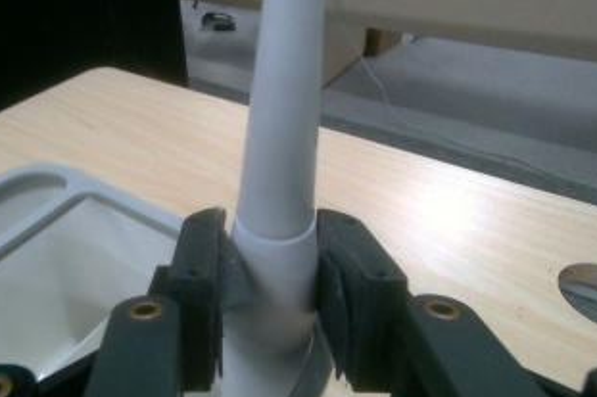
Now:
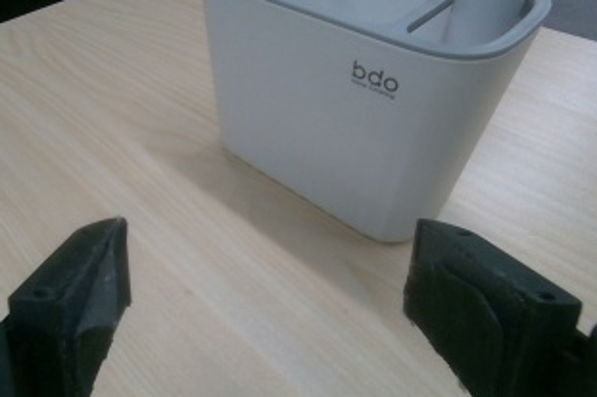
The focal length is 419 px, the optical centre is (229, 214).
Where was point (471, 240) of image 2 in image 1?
on the gripper
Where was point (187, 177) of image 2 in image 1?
out of view
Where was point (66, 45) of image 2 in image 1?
out of view
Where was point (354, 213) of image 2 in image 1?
out of view
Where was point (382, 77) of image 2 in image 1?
out of view
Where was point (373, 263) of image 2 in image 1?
out of view
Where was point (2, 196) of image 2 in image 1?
out of view
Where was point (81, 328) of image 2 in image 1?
on the gripper
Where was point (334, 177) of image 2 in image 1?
out of view
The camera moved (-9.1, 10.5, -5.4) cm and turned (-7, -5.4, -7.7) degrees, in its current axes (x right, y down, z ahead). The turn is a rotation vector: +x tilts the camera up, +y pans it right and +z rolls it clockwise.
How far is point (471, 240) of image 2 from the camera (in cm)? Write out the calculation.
Same point in image 1: it moves with the camera, so can't triangulate
Depth ≈ 8.2 cm
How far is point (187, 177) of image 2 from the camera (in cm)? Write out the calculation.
Same point in image 1: out of view, so can't triangulate
Depth ≈ 27.1 cm
